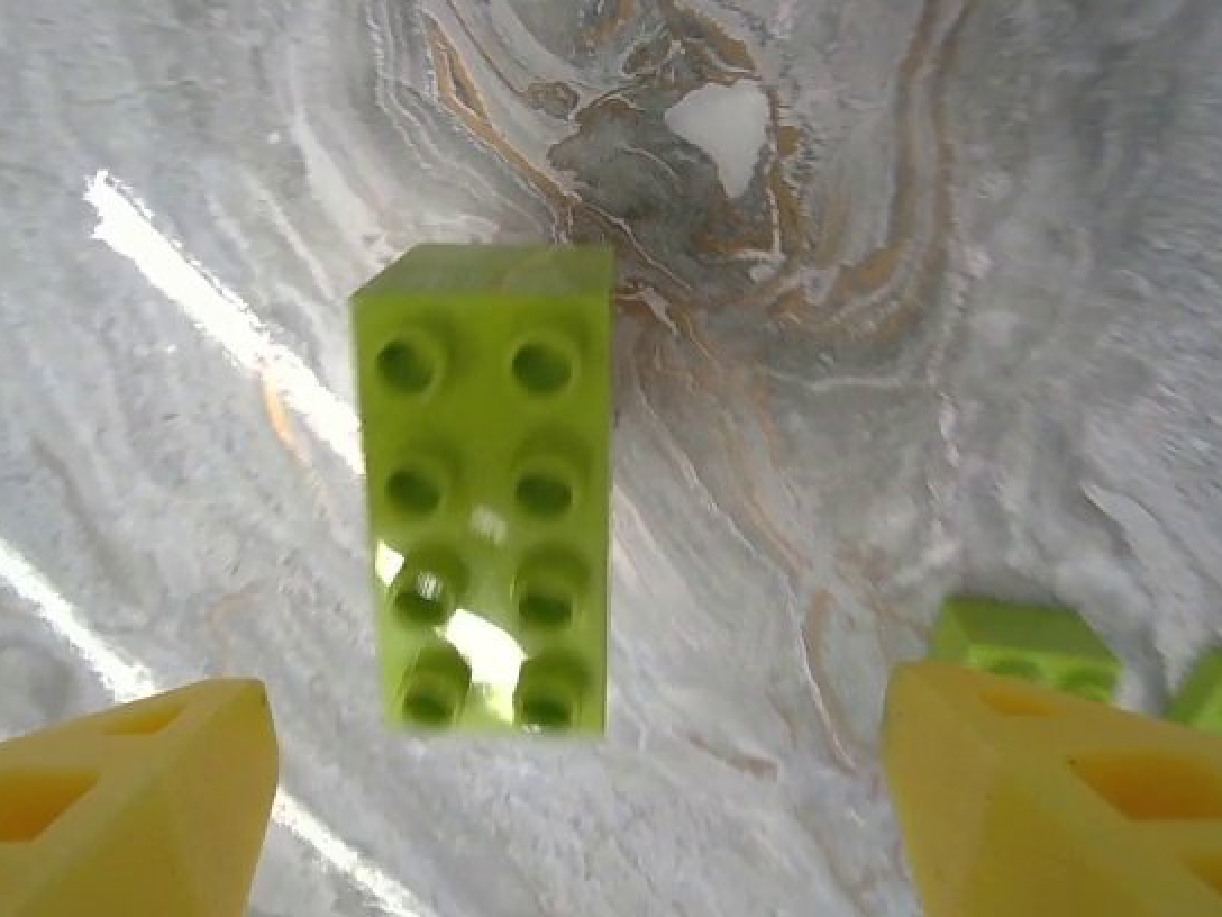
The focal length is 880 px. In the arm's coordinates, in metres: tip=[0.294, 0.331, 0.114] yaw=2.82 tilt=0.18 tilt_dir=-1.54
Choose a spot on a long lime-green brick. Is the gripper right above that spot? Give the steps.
Long lime-green brick: pixel (484, 491)
Spot straight below the gripper: (585, 604)
Offset right in the picture ≈ -0.013 m
Offset up in the picture ≈ 0.017 m
Picture right, in the arm's axes = (cos(yaw), sin(yaw)) = (cos(2.82), sin(2.82)) = (-0.949, 0.316)
Picture up, in the arm's axes = (-sin(yaw), cos(yaw)) = (-0.316, -0.949)
Move = offset right · picture right + offset up · picture up = -0.013 · (-0.949, 0.316) + 0.017 · (-0.316, -0.949) = (0.007, -0.020) m
New position = tip + move = (0.294, 0.331) + (0.007, -0.020) = (0.301, 0.311) m
Length of the move = √(0.007² + (-0.020)²) = 0.021 m
Lined up (within 0.02 m)? 0.021 ≥ 0.02, so no
